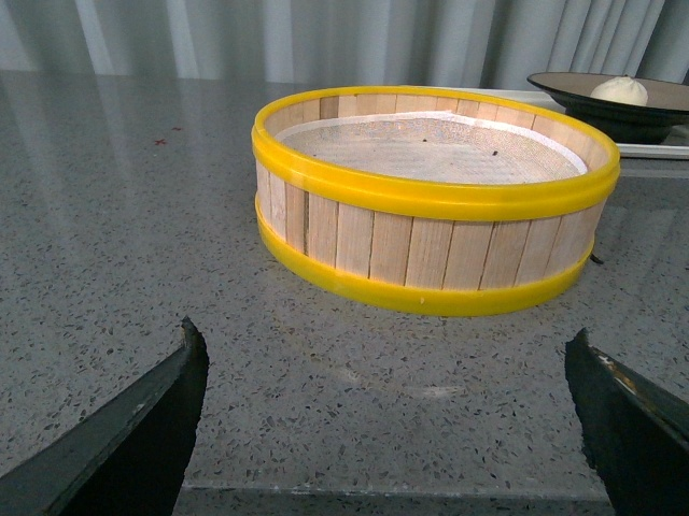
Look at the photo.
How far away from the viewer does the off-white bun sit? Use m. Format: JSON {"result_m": 0.428}
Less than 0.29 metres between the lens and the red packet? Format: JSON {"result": null}
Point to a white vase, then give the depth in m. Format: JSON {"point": null, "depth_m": null}
